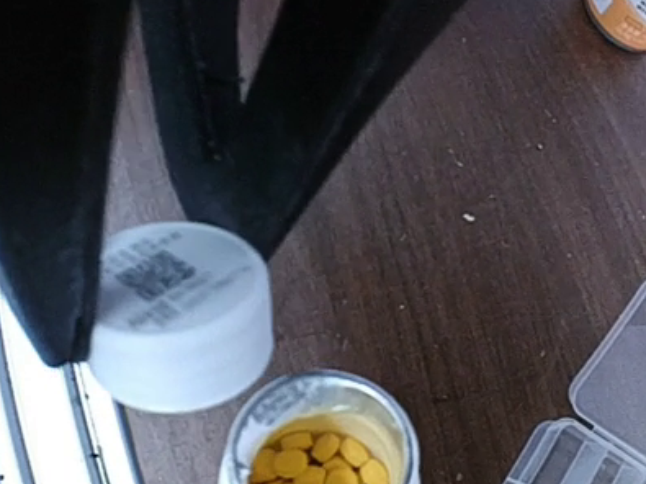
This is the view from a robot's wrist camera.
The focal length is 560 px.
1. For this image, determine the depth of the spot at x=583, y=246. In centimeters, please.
About 23.0 cm
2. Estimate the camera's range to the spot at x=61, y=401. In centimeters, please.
About 19.4 cm
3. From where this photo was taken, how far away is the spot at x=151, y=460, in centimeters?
About 19.4 cm
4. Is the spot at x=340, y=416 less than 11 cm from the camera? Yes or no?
Yes
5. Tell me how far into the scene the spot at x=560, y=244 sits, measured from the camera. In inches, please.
About 9.0 in
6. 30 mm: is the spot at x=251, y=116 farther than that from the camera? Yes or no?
Yes
